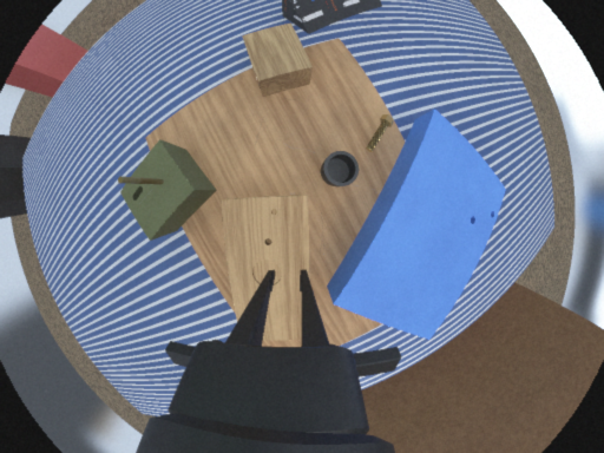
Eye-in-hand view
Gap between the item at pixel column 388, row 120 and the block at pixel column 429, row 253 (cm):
2.3 cm
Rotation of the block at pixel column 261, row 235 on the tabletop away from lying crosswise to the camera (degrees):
88°
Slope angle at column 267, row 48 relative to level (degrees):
0°
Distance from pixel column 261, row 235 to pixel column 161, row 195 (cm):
9.2 cm
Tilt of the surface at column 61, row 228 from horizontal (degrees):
0°
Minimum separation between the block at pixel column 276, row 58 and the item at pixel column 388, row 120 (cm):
8.0 cm
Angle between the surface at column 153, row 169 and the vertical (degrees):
90°
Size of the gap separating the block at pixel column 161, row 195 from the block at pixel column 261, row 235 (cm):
1.9 cm
